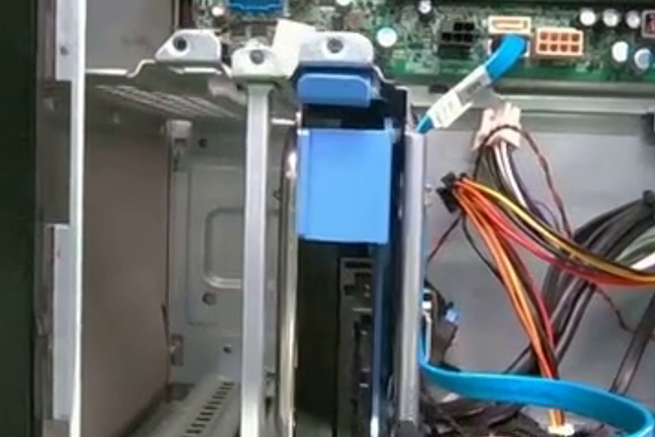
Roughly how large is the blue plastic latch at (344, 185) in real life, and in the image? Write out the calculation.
True size: about 2.6 cm
Endpoints: (343, 240), (347, 130)
Apparent size = sqrt((347 - 343)^2 + (240 - 130)^2) = 110 px
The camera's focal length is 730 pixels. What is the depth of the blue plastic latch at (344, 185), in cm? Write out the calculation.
Distance = focal length * true size / apparent size = 730 * 2.6 / 110 = 17.3 cm
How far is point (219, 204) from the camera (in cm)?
32.8
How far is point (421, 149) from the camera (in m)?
0.180
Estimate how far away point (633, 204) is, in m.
0.270
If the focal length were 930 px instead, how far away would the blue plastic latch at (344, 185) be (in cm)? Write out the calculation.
Distance = focal length * true size / apparent size = 930 * 2.6 / 110 = 22.0 cm
